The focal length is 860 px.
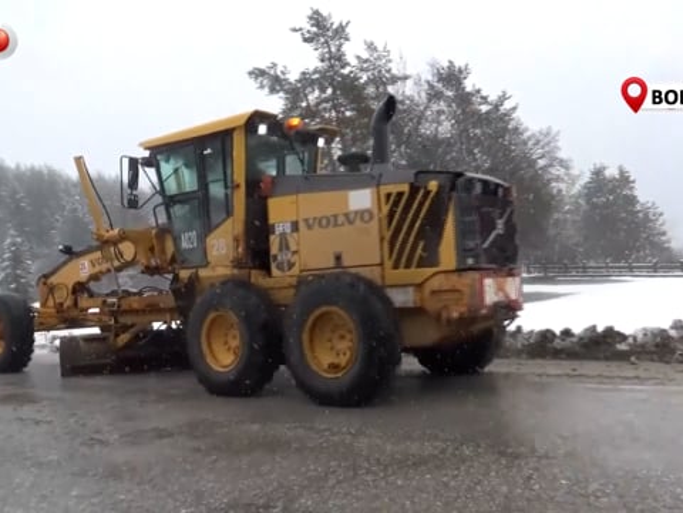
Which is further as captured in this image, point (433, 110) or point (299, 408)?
point (433, 110)

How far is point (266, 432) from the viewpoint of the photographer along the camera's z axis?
740 cm

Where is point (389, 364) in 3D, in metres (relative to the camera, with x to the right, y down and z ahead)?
(0.46, 1.03, 8.23)

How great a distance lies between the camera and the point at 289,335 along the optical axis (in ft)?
28.8

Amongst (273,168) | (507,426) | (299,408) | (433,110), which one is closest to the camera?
(507,426)

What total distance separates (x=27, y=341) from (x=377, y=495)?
350 inches

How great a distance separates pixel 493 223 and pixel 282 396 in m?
2.96

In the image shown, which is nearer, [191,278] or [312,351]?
[312,351]

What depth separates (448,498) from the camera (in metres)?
5.21

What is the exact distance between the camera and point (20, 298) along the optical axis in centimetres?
1286

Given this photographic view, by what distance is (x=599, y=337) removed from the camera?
38.9 ft

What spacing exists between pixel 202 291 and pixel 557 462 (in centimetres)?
569

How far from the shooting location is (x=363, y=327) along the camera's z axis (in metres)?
8.19

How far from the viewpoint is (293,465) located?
6.18m

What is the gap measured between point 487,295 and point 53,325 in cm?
723

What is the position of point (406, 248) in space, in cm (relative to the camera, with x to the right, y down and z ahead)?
(65, -8, 862)

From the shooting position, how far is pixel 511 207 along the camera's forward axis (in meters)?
9.54

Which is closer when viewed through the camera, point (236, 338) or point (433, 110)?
point (236, 338)

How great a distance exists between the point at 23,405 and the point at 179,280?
2414 millimetres

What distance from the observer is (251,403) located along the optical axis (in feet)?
29.6

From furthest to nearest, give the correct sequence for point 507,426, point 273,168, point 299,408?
point 273,168 > point 299,408 > point 507,426

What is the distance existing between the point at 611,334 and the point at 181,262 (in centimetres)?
593

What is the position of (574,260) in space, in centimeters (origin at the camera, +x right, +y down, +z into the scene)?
(2004, 30, 7339)
